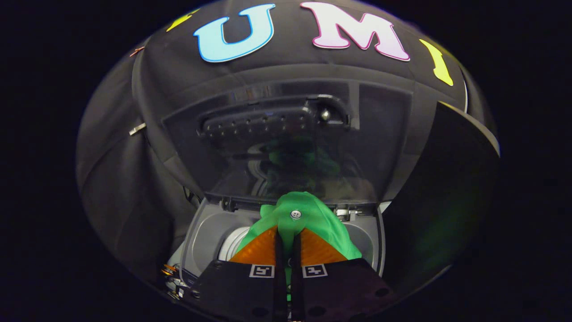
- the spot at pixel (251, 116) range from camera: 5.6 inches
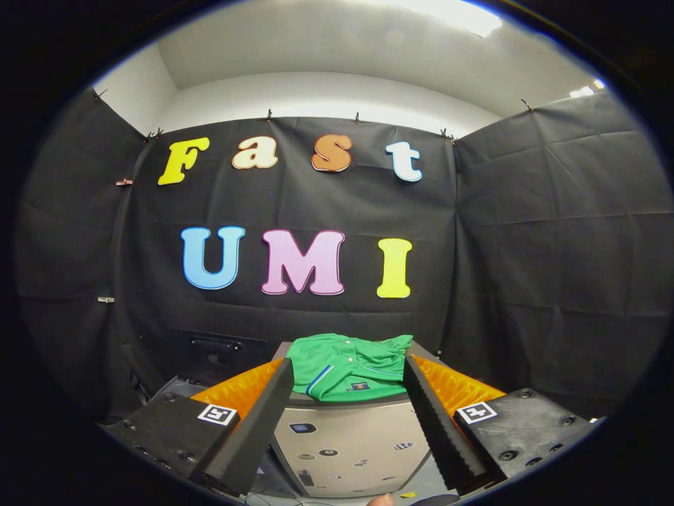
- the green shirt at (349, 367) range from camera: 15.1 inches
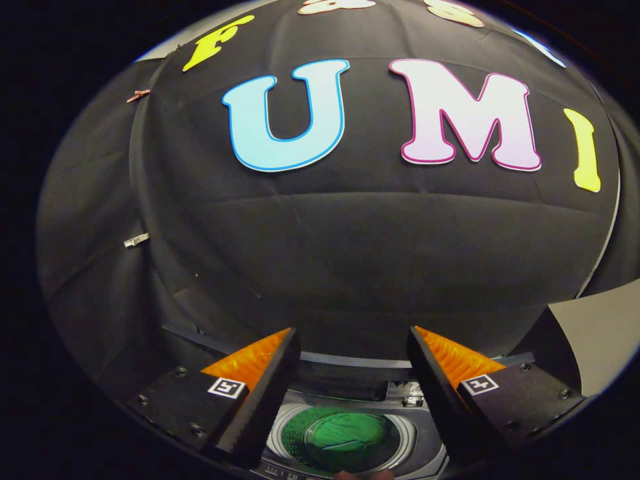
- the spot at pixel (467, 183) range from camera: 14.6 inches
